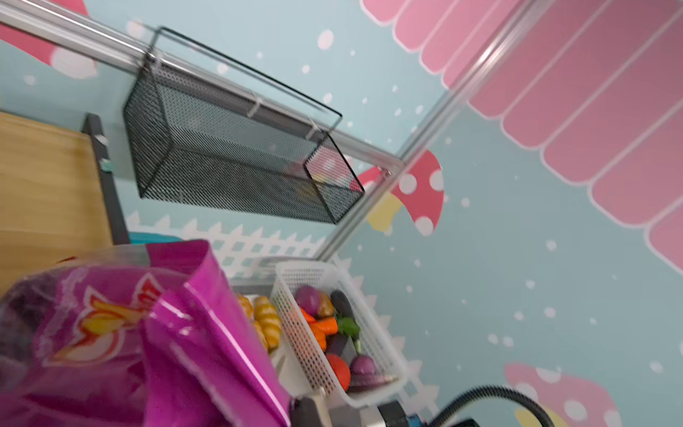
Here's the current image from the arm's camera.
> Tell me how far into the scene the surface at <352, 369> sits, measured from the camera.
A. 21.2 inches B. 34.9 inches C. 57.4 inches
B
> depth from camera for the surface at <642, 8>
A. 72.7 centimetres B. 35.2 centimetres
A
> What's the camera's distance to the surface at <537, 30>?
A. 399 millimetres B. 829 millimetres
B
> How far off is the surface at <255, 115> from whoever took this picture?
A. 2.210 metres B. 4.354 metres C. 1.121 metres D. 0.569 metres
D
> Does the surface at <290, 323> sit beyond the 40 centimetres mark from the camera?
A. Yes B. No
A
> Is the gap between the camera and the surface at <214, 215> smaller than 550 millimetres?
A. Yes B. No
B
